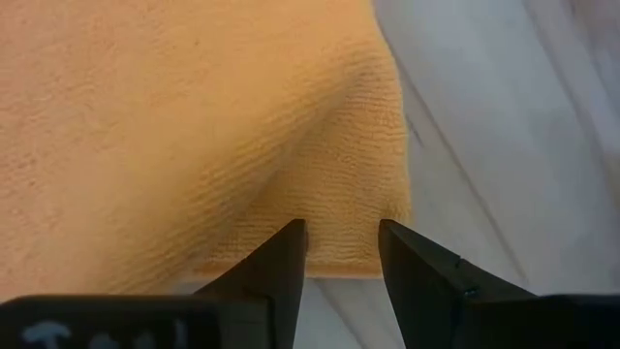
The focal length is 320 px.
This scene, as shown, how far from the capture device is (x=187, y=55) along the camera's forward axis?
0.097 meters

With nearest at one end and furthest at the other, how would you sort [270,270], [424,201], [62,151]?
[270,270]
[62,151]
[424,201]

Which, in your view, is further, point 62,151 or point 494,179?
point 494,179

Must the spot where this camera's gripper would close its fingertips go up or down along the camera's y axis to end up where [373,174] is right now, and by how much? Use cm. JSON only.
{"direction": "up", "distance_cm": 1.9}

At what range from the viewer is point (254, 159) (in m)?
0.099

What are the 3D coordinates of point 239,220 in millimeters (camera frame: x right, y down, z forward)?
(-24, 15, 106)

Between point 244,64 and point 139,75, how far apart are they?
0.032m

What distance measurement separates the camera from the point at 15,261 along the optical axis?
0.089 m

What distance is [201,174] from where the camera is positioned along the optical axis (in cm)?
9.6

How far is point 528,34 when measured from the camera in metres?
0.124

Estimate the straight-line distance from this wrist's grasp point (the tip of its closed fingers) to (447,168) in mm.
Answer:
47

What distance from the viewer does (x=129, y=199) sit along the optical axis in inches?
3.68

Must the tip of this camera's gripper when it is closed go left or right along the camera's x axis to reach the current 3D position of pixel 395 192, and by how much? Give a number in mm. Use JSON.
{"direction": "right", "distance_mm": 19}

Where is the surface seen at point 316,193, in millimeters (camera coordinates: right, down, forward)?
(2, 6, 109)

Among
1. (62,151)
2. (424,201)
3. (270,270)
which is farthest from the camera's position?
(424,201)

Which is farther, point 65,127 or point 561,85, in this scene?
point 561,85

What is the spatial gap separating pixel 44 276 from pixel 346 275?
0.301ft

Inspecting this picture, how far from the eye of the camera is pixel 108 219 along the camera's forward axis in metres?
0.093

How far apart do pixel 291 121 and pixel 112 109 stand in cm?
5.4

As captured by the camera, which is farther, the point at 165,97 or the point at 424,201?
the point at 424,201

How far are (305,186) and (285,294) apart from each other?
0.145ft

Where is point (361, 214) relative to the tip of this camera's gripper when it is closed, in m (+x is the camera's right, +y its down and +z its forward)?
(0.007, -0.005, 0.001)

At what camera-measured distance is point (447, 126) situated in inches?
4.66

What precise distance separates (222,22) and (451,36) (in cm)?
8.3

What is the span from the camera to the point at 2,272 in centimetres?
8.8

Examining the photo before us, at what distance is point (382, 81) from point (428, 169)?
0.037m

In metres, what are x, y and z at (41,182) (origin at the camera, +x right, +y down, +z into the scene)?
(-0.079, 0.002, 0.090)
